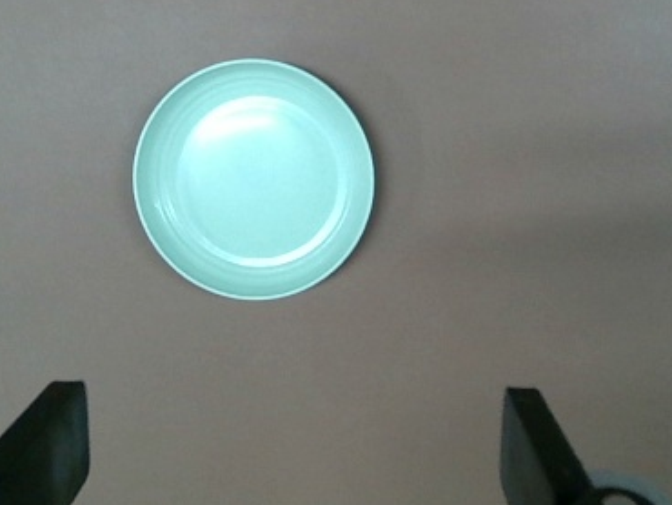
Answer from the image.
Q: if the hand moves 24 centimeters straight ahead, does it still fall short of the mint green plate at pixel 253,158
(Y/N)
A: Y
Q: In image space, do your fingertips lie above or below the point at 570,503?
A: above
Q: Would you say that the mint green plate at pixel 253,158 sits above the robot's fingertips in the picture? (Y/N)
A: Y
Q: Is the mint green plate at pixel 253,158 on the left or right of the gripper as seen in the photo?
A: left
